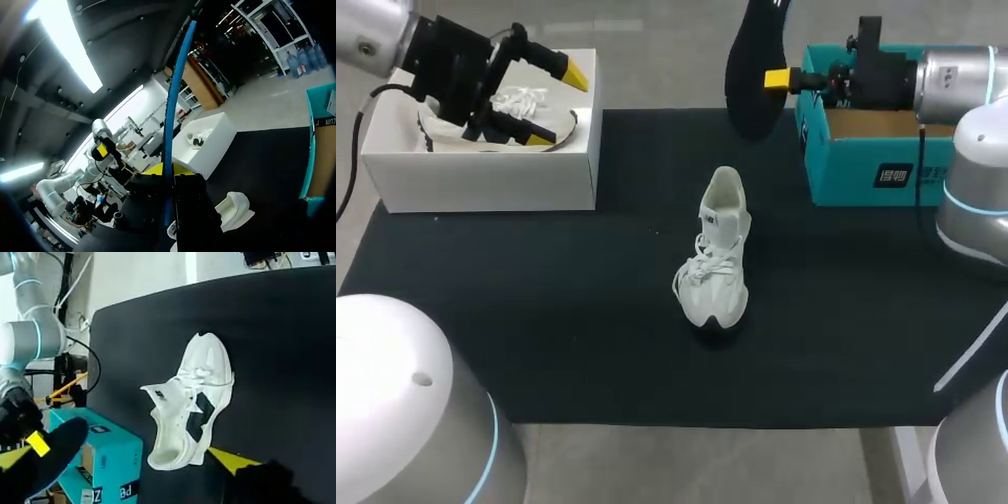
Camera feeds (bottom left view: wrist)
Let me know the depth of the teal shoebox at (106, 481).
22.0 inches.
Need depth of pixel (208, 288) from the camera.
18.9 inches.
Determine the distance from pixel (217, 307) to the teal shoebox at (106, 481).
20.2 inches.
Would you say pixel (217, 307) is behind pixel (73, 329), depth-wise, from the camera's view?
Nope.
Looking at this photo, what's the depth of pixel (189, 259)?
57.1 inches.
